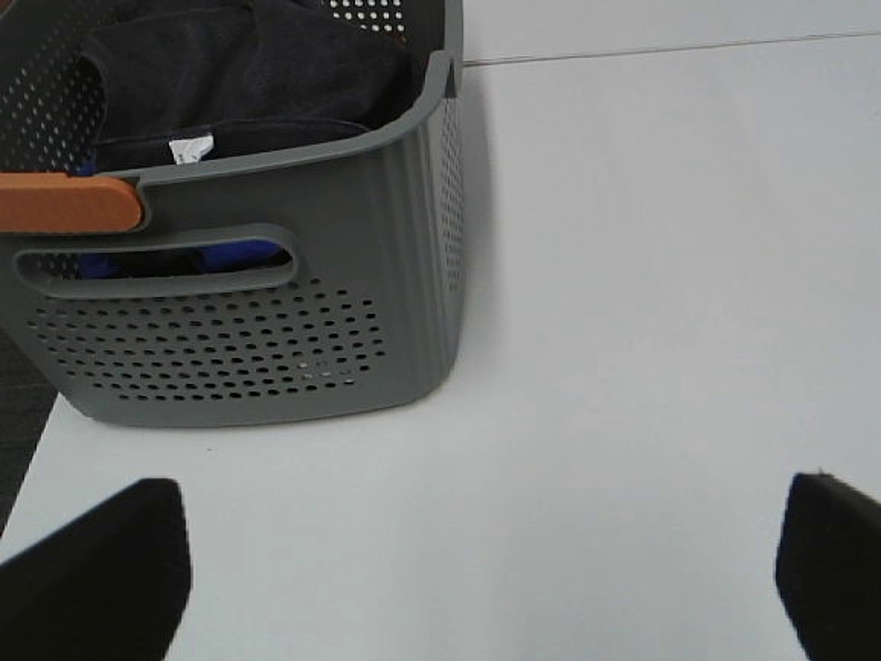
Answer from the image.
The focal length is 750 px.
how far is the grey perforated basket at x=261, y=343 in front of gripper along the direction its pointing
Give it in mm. 251 mm
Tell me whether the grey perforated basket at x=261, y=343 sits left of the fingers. yes
